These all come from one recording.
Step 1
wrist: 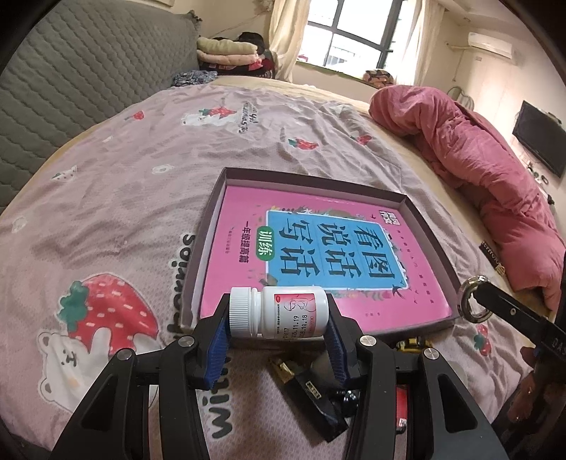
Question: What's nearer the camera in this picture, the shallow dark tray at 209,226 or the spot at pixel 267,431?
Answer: spot at pixel 267,431

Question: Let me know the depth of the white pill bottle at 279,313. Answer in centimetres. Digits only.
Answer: 9.6

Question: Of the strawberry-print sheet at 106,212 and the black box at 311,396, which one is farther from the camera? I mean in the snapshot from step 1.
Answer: strawberry-print sheet

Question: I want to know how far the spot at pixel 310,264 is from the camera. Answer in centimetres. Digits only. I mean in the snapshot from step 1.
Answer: 22.9

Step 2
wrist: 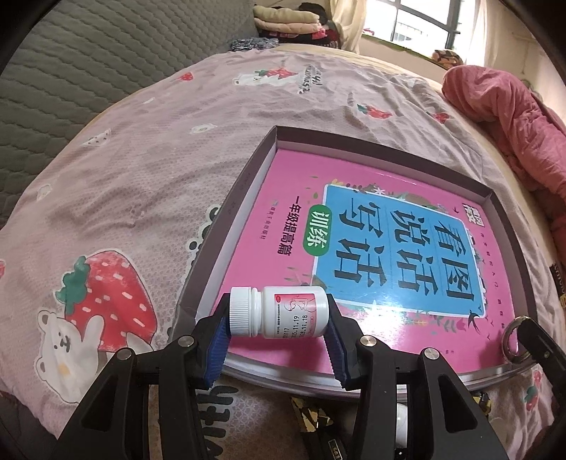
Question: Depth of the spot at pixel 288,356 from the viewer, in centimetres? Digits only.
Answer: 11.3

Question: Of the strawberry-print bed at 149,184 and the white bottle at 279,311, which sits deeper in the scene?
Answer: strawberry-print bed

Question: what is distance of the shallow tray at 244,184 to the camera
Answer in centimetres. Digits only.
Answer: 17.0

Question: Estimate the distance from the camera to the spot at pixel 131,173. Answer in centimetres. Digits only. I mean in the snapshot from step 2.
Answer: 20.0

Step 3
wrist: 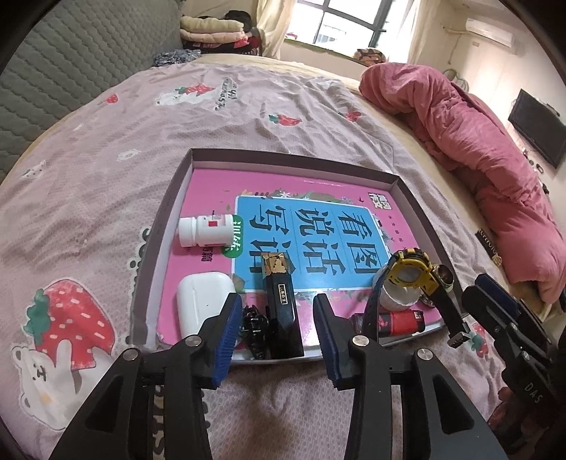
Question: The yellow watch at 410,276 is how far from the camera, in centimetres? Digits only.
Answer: 17.6

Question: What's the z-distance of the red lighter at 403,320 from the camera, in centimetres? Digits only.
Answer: 16.5

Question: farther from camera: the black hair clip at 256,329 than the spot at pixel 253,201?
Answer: no

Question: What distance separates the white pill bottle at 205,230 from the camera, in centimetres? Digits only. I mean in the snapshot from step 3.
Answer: 17.3

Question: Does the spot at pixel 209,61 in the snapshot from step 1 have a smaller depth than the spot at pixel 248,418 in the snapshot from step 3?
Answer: no

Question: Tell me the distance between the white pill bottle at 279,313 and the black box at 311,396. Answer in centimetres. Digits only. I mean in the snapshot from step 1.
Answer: 9.2

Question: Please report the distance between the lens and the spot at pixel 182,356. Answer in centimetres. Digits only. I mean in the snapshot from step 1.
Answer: 6.8

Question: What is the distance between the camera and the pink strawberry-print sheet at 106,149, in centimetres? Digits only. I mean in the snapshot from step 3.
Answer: 24.4

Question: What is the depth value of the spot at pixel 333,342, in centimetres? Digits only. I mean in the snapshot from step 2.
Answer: 8.5

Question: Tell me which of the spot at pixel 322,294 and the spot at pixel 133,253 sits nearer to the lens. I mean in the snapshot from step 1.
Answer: spot at pixel 322,294

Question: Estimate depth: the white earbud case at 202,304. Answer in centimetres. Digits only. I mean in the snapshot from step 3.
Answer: 13.5

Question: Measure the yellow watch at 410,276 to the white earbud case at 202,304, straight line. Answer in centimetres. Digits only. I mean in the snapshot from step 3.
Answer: 17.9

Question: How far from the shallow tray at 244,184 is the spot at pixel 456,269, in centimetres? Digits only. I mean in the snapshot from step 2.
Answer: 20.3

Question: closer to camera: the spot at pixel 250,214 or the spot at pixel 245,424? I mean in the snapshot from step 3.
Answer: spot at pixel 245,424

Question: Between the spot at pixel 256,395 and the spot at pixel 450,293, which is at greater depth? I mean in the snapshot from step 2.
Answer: spot at pixel 450,293

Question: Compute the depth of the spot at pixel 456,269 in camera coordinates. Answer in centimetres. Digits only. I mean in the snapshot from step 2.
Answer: 14.9

